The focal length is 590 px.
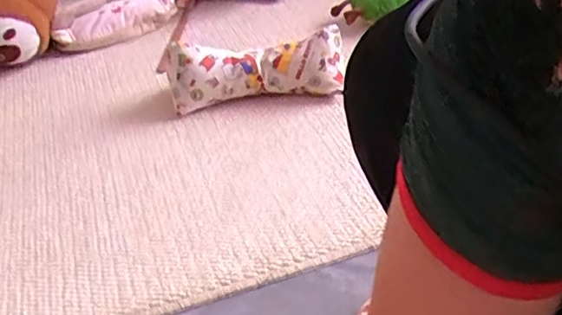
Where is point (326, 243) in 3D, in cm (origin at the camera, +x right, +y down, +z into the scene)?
(6.1, 11.5, 79.0)

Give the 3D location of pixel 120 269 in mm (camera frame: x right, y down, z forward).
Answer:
(-217, 151, 798)

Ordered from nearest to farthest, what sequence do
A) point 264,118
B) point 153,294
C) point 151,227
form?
point 153,294
point 151,227
point 264,118

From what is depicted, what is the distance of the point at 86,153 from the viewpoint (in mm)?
1042

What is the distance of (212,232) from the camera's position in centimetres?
82.8

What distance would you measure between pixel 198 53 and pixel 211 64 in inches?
1.27

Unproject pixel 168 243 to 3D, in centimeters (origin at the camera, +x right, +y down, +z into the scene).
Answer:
(-15.6, 12.0, 82.3)

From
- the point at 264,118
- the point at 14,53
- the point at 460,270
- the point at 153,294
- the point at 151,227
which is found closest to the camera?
the point at 460,270

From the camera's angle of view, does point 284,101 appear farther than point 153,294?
Yes

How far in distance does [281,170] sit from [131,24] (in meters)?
0.742

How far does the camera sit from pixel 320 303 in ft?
2.355

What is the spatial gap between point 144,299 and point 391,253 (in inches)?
19.22

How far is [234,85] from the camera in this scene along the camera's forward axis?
1.099 meters

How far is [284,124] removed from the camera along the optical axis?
1.026 meters

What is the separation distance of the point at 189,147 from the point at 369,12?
53.4cm

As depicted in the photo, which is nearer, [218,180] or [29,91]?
[218,180]

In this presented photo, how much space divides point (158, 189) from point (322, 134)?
0.932 ft

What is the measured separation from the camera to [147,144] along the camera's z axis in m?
1.028

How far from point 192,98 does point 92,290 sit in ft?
1.419

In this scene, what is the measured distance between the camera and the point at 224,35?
1418 mm

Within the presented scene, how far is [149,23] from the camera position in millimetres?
1688

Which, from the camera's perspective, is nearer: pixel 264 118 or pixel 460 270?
pixel 460 270

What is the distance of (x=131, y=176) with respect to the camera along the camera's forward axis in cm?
95.9
